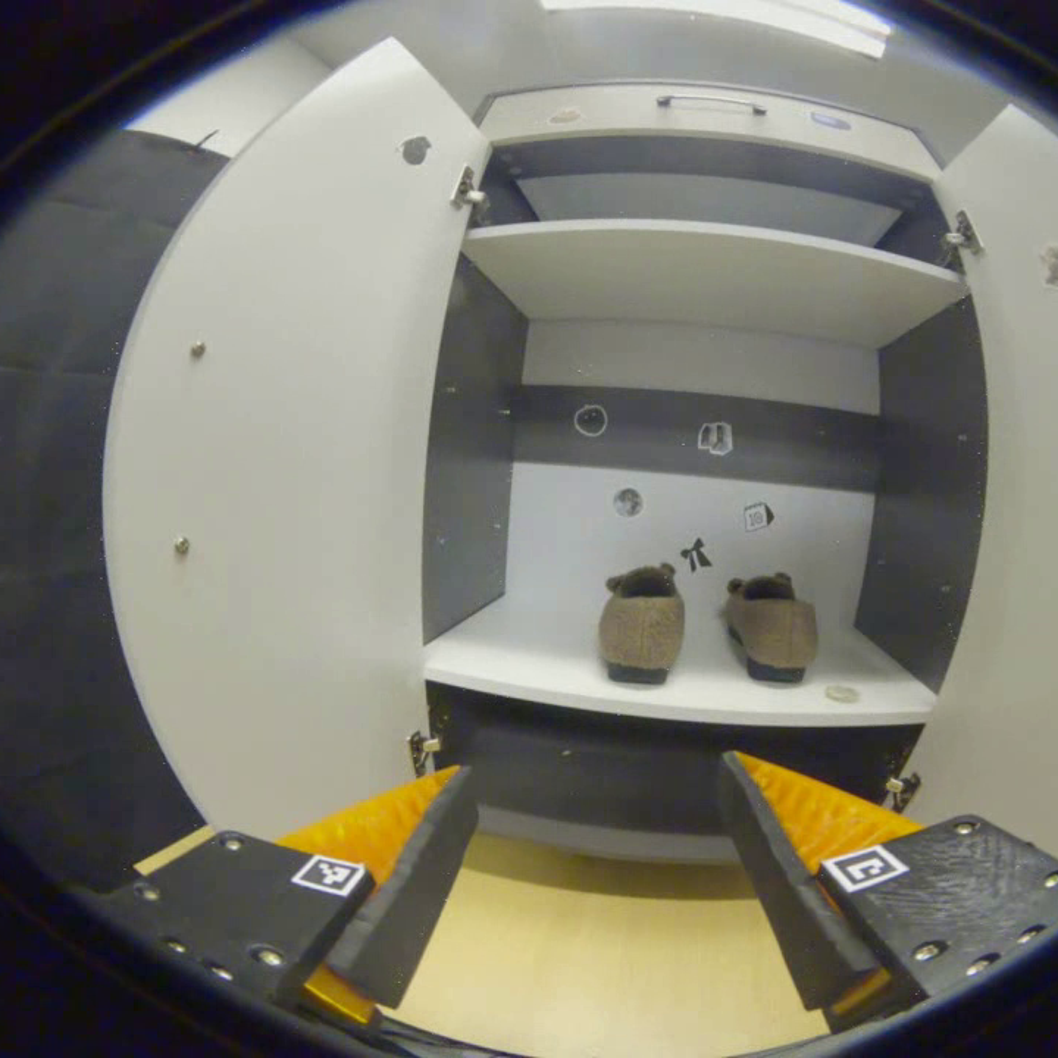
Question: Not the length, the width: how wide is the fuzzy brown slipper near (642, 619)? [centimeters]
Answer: 7.8 centimeters

